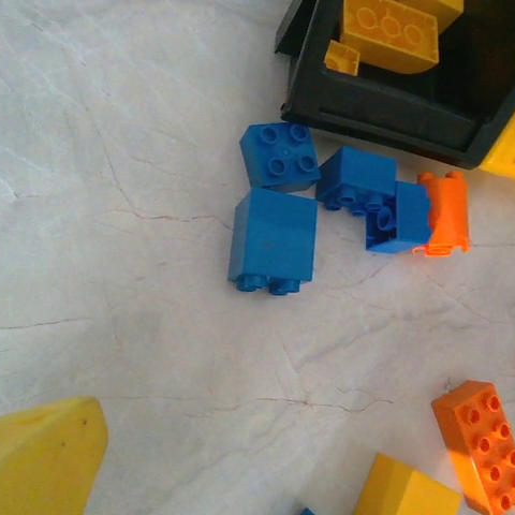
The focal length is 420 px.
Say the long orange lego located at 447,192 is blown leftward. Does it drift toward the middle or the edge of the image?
The middle.

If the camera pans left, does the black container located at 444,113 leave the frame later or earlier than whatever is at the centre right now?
Earlier.

